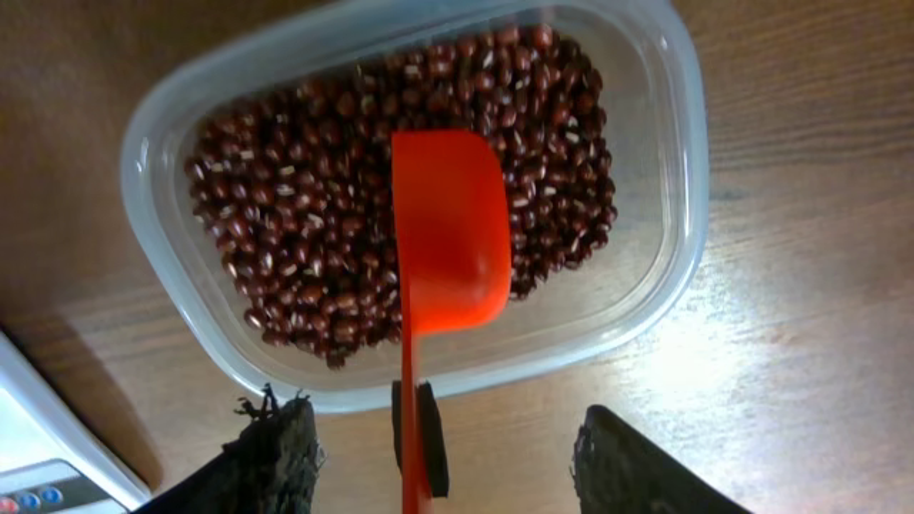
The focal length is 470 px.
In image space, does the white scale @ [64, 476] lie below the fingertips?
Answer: yes
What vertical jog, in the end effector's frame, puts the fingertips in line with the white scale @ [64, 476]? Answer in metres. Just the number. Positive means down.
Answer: 0.137
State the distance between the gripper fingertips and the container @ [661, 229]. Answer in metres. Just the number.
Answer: 0.091
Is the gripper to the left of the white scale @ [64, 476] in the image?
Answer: no
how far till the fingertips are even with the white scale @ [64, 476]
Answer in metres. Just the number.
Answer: 0.100
